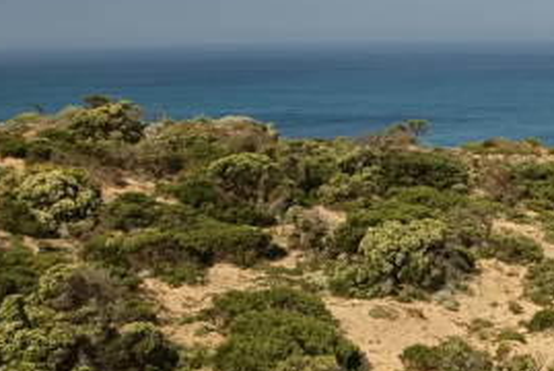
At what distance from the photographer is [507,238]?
81.8ft

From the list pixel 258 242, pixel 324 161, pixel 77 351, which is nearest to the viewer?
pixel 77 351

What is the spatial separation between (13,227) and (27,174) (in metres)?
3.58

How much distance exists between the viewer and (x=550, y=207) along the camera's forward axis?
30550 millimetres

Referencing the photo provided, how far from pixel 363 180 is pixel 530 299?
37.9 ft

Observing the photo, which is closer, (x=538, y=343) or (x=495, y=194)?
(x=538, y=343)

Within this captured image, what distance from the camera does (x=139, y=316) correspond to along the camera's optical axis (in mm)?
18285

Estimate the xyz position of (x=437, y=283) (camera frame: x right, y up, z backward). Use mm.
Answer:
(4912, -2985, -21477)

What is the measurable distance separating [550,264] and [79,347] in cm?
1478

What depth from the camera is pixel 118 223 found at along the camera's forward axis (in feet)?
81.8

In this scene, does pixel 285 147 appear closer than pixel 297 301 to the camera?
No

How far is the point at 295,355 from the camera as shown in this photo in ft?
51.6

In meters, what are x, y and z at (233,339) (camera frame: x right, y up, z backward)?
(-0.98, -3.58, -16.83)

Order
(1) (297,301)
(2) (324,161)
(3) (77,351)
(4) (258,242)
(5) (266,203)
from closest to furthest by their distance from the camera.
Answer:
(3) (77,351), (1) (297,301), (4) (258,242), (5) (266,203), (2) (324,161)

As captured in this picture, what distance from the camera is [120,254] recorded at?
72.4ft

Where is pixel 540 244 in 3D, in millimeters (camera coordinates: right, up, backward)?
(9766, -2150, -25666)

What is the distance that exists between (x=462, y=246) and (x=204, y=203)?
31.7ft

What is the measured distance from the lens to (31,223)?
24.4 m

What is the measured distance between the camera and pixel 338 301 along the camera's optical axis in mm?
20524

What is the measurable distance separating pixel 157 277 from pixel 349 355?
7.26 metres

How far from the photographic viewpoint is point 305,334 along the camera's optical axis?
16784 millimetres

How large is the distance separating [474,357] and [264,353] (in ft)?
15.9

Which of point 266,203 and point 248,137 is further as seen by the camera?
point 248,137
